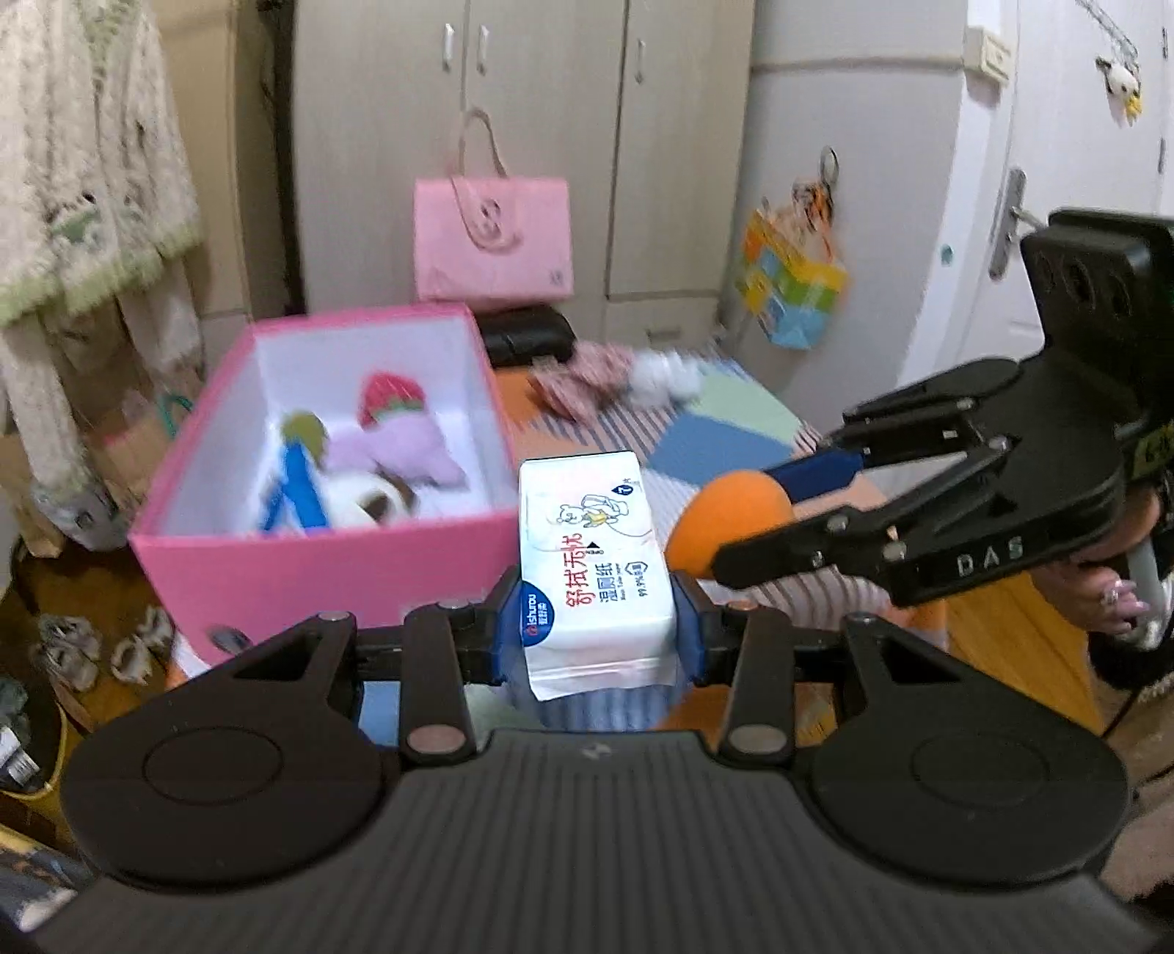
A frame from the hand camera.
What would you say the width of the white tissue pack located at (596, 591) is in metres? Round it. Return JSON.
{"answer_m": 0.04}

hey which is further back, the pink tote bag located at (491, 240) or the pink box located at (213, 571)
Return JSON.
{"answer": "pink tote bag"}

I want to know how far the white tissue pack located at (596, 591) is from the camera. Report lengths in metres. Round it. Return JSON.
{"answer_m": 0.15}

